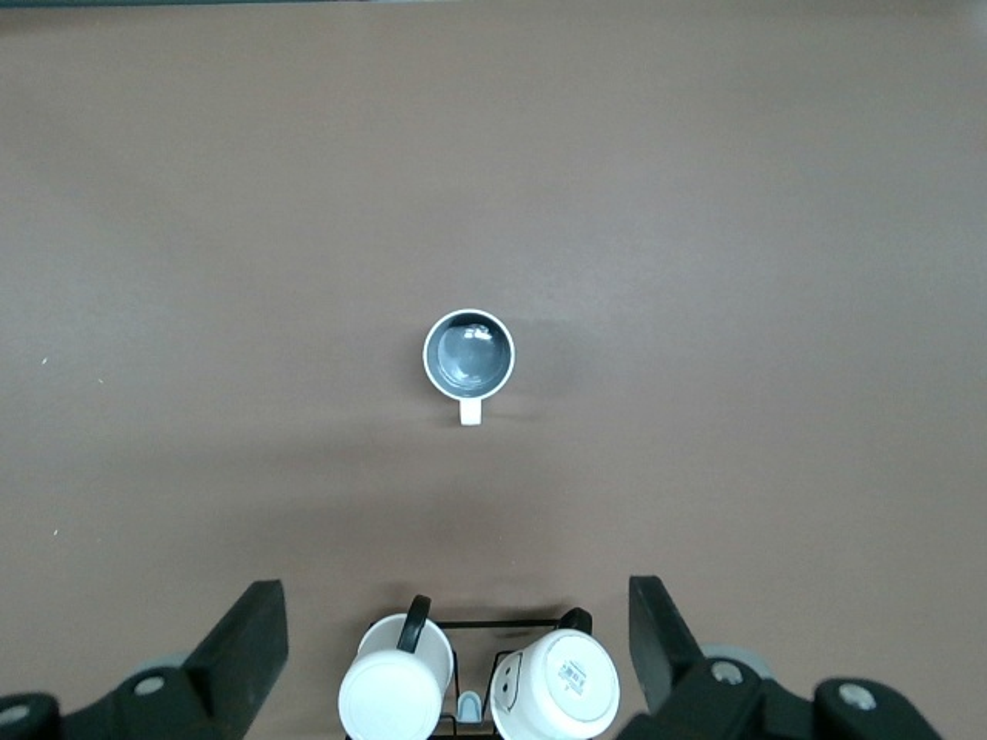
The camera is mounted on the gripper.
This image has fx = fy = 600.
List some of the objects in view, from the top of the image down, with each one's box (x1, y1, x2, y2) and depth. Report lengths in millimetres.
1. white mug: [423, 308, 515, 426]; 619 mm
2. white mug: [338, 597, 453, 740]; 504 mm
3. white mug: [490, 629, 620, 740]; 514 mm

